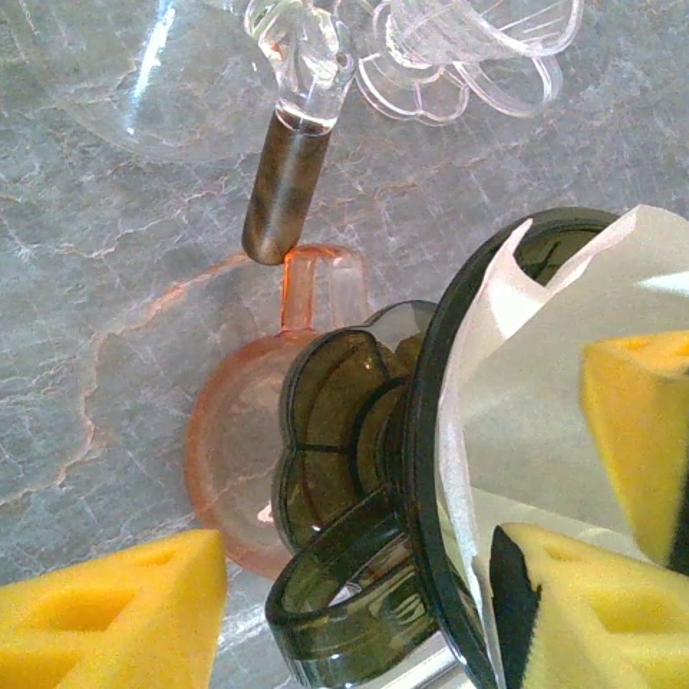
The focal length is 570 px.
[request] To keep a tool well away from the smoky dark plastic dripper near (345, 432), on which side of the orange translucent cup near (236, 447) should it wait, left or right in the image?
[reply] left
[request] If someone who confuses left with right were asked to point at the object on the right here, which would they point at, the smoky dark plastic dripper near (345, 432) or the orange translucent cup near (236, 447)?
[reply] the orange translucent cup
